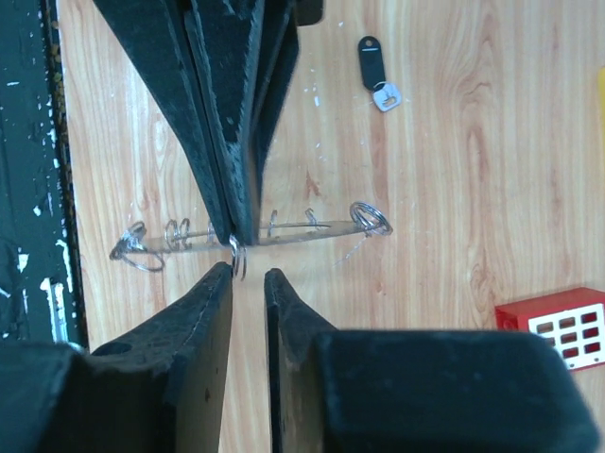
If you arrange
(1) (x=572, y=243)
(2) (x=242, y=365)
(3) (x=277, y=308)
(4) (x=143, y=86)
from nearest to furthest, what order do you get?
1. (3) (x=277, y=308)
2. (4) (x=143, y=86)
3. (2) (x=242, y=365)
4. (1) (x=572, y=243)

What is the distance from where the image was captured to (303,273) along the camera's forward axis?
0.366 meters

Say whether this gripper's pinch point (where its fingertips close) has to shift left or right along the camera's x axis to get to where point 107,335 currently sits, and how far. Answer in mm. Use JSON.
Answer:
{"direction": "left", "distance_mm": 148}

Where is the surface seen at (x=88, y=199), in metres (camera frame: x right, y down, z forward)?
(-0.180, -0.023, 0.324)

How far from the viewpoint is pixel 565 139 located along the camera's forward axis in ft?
1.342

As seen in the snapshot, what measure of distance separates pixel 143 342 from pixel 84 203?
11.51 inches

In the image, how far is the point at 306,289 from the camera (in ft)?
1.207

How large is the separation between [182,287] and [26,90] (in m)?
0.207

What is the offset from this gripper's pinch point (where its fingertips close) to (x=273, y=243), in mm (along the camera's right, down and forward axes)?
(-5, -3, 202)

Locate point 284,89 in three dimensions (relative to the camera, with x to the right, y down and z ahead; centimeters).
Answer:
(-0.7, -5.1, 15.0)

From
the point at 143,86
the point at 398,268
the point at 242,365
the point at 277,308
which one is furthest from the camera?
the point at 398,268

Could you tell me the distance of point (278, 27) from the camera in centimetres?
12.8

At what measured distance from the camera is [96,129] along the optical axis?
0.321m

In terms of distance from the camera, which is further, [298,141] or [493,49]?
[493,49]

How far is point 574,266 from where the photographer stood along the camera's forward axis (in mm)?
422

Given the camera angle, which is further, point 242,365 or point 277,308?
point 242,365

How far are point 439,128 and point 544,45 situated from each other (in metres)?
0.130

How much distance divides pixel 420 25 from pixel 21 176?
36.8 centimetres

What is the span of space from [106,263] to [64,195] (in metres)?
0.068

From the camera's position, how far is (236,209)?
127 millimetres

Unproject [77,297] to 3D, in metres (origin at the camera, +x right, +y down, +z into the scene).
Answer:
(-0.192, 0.061, 0.329)

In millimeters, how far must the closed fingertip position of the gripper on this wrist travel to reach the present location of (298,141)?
228

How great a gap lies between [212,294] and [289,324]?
0.100 ft

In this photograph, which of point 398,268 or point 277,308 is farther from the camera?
point 398,268

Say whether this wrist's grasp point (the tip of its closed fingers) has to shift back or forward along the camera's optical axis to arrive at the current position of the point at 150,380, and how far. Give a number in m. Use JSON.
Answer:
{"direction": "back", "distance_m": 0.091}

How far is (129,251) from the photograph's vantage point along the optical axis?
333 mm

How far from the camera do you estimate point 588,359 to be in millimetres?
393
